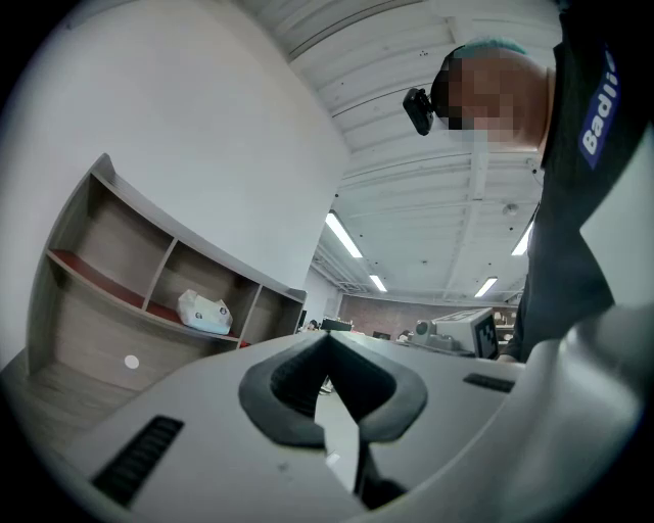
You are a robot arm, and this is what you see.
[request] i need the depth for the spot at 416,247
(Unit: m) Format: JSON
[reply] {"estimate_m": 2.56}
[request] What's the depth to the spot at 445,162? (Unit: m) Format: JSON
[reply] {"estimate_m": 1.17}
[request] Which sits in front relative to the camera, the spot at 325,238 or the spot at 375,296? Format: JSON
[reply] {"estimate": "spot at 325,238"}
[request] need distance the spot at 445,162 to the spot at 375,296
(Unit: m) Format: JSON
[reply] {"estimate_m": 4.31}
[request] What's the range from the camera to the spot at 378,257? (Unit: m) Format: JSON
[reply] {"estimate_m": 3.28}
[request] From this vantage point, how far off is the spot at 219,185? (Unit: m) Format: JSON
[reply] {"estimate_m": 0.49}
